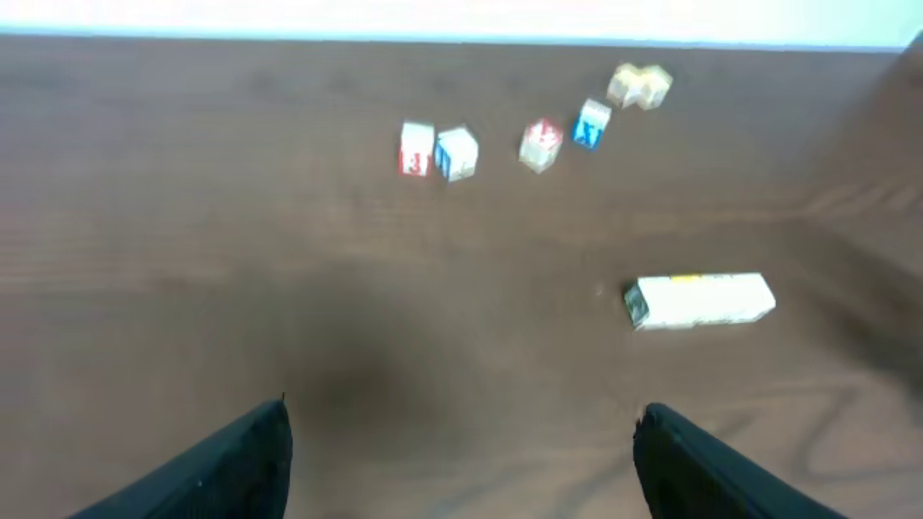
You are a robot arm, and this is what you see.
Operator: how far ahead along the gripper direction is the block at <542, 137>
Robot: 40.1 cm
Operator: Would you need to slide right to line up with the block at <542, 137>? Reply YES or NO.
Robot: YES
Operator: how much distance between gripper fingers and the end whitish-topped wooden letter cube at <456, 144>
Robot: 37.2 cm
